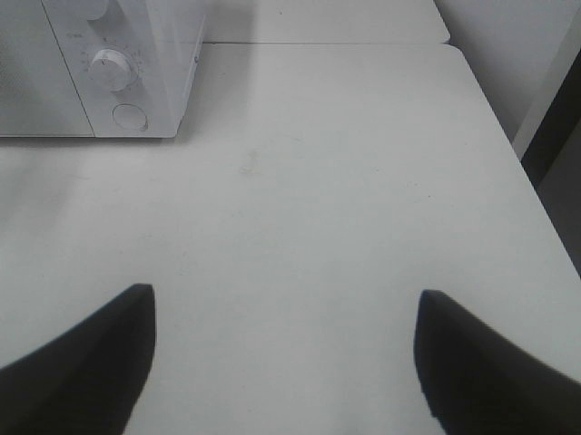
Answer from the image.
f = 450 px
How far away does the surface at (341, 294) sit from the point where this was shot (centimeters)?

Close to 40.2 centimeters.

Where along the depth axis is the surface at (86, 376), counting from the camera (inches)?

Approximately 3.1 inches.

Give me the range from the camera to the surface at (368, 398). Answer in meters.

I'd say 0.343 meters.

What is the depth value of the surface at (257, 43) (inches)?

I'd say 27.2 inches.

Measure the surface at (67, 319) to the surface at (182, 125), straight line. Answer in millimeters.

Estimated: 265 millimeters.

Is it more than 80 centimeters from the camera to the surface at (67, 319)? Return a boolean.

False

